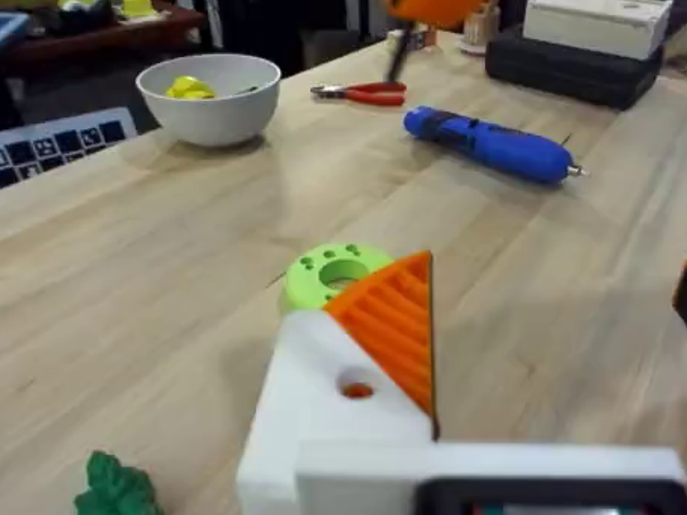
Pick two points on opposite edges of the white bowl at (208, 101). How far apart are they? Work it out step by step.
True size ≈ 13.2 cm
Edge pixels: (145, 100), (277, 100)
Size in pixels = 277 - 145 = 132 px
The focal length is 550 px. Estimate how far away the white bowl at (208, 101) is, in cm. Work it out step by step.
Depth = focal length * true size / size in pixels = 550 * 13.2 / 132 = 55.0 cm
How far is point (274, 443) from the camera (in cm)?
11.7
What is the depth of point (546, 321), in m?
0.416
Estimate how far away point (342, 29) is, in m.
2.955
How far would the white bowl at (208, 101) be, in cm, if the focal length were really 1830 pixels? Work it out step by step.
Depth = focal length * true size / size in pixels = 1830 * 13.2 / 132 = 183.0 cm
